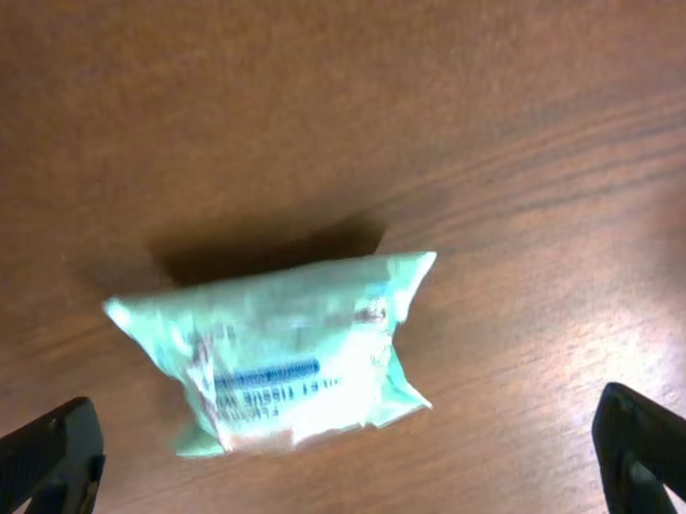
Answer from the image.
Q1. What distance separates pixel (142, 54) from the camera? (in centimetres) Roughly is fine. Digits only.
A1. 19

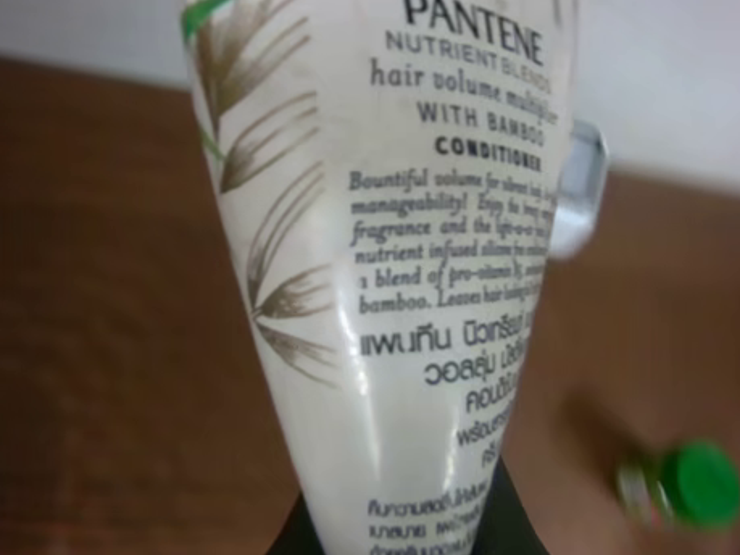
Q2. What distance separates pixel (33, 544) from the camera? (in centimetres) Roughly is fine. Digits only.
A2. 38

